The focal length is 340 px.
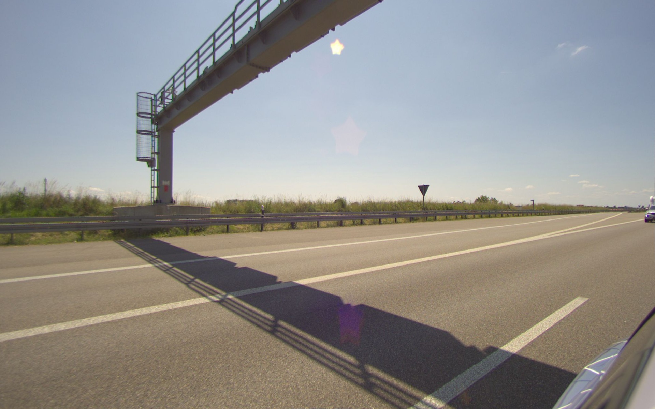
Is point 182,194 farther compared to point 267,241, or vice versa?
point 182,194

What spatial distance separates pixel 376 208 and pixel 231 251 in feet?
66.0

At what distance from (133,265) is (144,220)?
929cm

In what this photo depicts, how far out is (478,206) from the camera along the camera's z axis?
42.4 meters

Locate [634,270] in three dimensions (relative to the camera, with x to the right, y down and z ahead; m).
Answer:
(6.97, 1.51, 7.58)

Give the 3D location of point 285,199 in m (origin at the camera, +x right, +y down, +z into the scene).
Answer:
(-2.69, -0.10, 23.85)

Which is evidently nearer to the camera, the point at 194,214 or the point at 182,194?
the point at 194,214

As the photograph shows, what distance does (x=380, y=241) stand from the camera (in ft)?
42.6

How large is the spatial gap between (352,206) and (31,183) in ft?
64.9

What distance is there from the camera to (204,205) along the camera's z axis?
2045cm

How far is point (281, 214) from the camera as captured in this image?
19010mm

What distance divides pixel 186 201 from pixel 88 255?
34.2 feet

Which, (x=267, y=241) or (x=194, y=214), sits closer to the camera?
(x=267, y=241)

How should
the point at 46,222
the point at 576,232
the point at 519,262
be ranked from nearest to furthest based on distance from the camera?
the point at 519,262
the point at 46,222
the point at 576,232

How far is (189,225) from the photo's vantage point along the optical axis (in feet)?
50.7

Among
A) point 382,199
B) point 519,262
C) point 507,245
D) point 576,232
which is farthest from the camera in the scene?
point 382,199

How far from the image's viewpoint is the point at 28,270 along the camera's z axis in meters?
7.35

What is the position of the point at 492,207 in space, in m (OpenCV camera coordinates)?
(22.77, 0.91, 45.45)

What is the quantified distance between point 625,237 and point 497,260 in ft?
36.6

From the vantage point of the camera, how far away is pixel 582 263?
8459mm

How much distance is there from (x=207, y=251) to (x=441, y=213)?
24.6m

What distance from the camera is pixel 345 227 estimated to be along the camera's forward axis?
20.4m

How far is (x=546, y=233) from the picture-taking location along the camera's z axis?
1631cm
